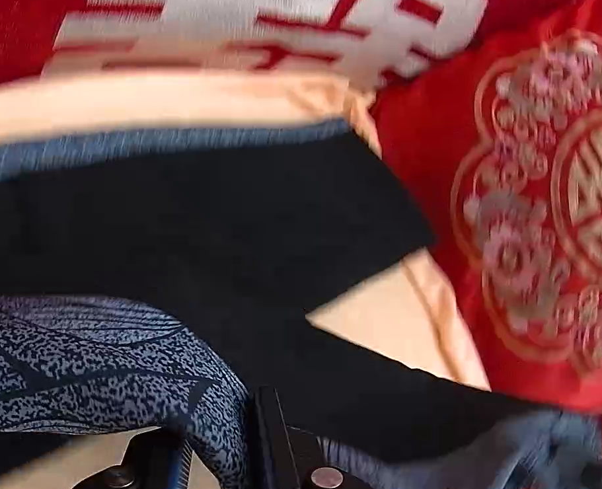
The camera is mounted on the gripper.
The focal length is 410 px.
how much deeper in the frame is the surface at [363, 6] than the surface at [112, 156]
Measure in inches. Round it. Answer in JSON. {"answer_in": 2}
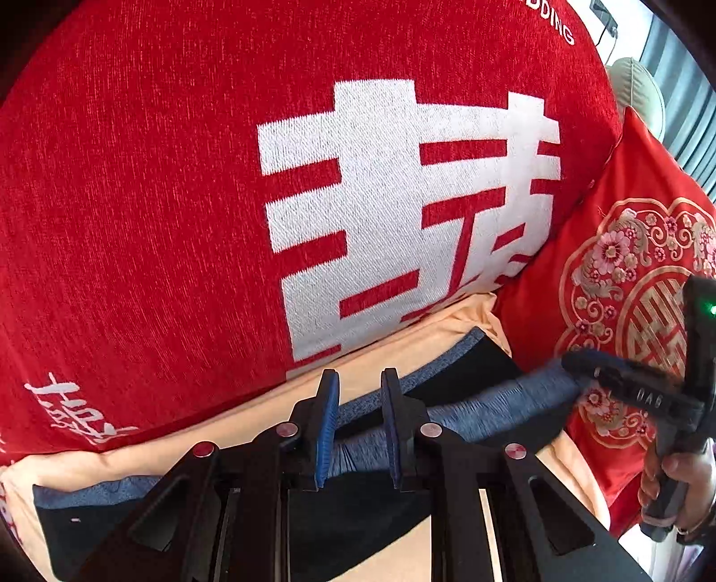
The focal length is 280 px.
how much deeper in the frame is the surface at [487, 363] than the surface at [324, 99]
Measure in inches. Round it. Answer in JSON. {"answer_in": 7}
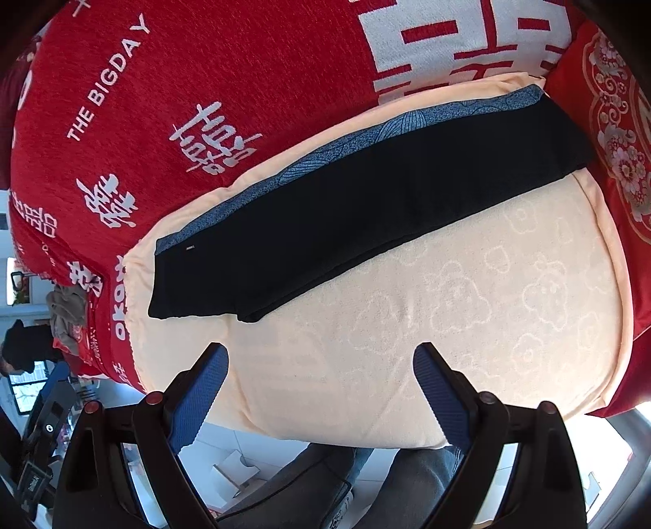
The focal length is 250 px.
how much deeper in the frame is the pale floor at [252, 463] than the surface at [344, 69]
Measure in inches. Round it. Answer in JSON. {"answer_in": 32}
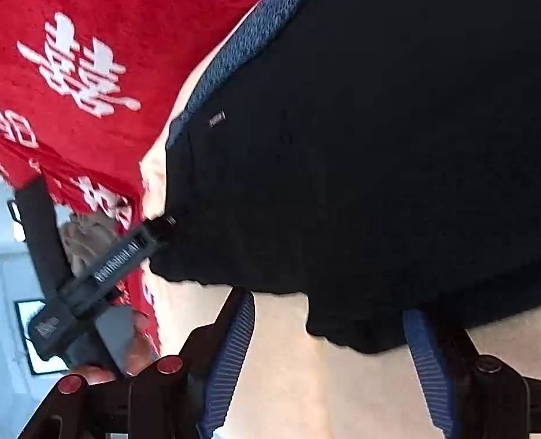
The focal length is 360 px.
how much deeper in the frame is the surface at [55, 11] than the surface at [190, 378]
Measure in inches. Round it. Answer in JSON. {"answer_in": 9}
